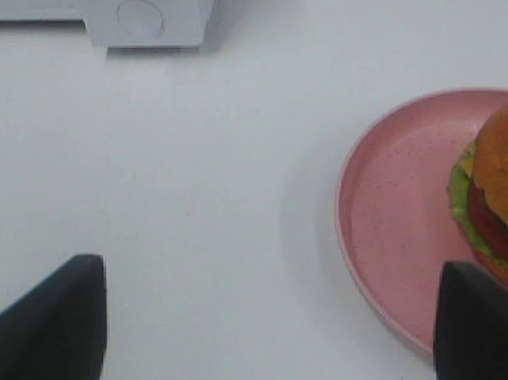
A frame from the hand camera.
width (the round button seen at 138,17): 3.4 cm.
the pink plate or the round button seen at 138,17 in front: The pink plate.
